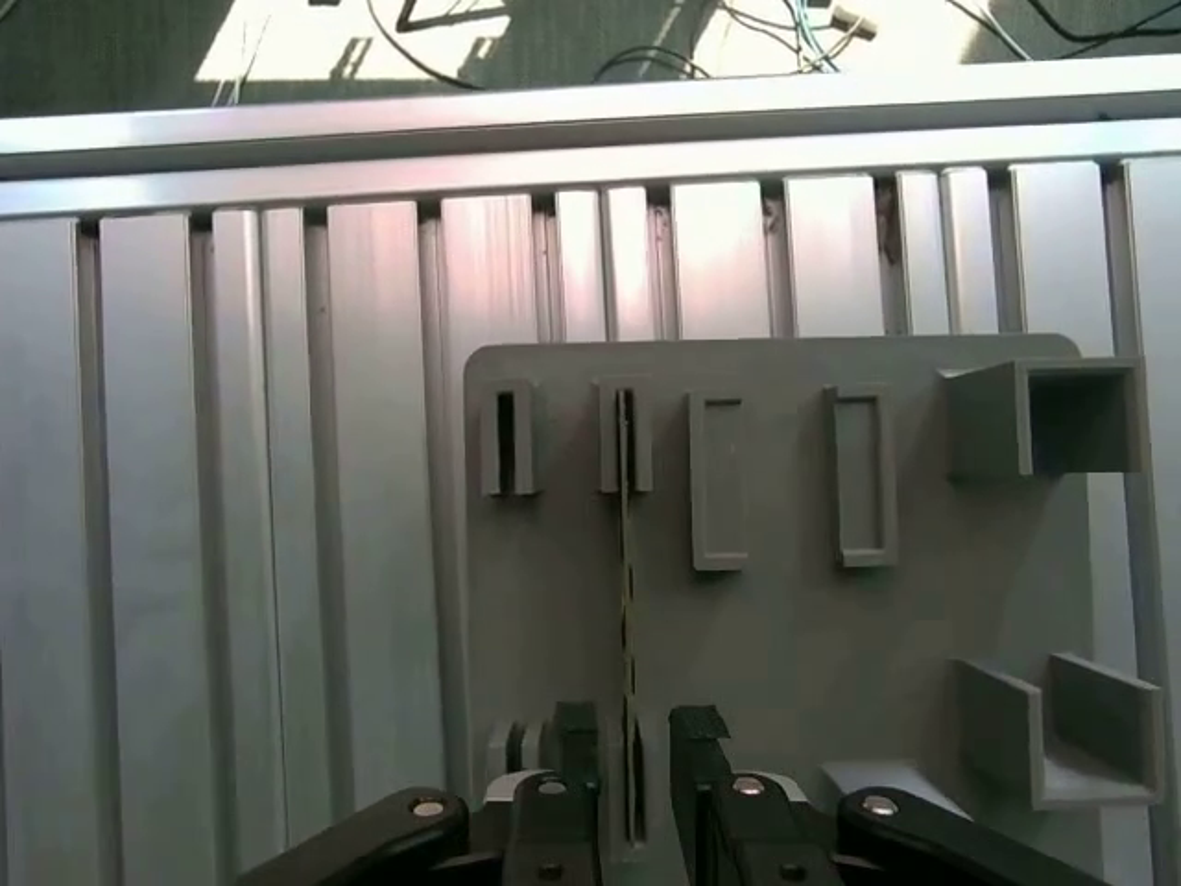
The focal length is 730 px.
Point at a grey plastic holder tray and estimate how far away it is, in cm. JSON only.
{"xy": [862, 545], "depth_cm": 23.2}
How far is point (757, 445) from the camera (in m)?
0.240
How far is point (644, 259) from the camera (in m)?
0.252
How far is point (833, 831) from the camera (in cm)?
10.5
